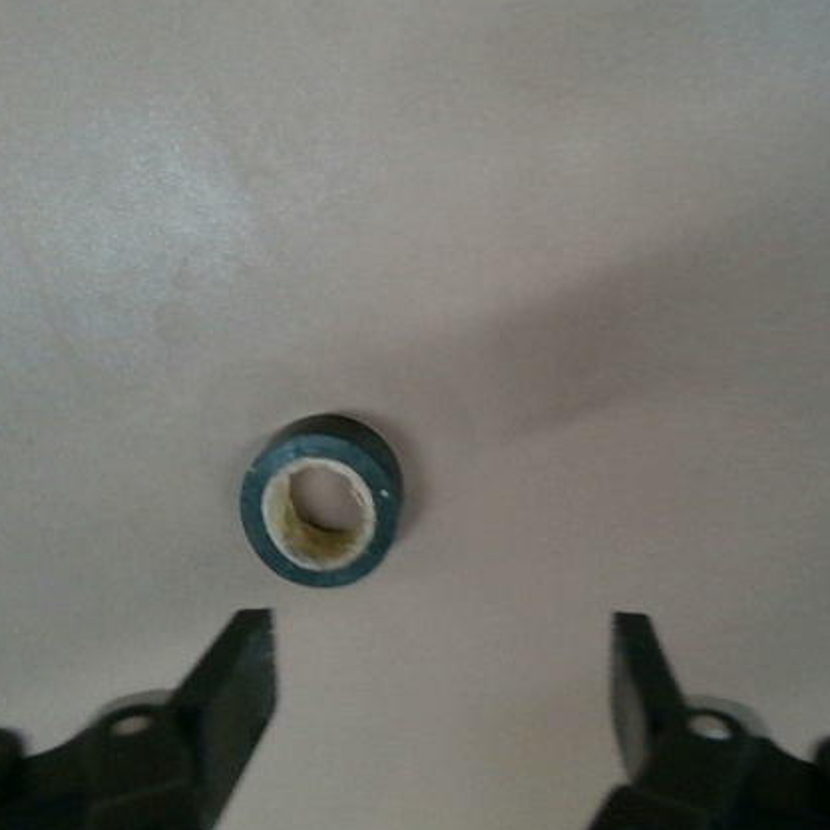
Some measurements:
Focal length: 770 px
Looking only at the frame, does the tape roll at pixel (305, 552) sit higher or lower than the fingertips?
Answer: The tape roll at pixel (305, 552) is higher in the frame.
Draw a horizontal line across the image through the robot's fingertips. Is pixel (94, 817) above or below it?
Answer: In the image, pixel (94, 817) is below the robot's fingertips.
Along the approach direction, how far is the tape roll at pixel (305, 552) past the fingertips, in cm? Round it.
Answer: 8 centimeters forward.
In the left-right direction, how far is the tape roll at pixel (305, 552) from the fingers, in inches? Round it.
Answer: It comes to 2 inches to the left.
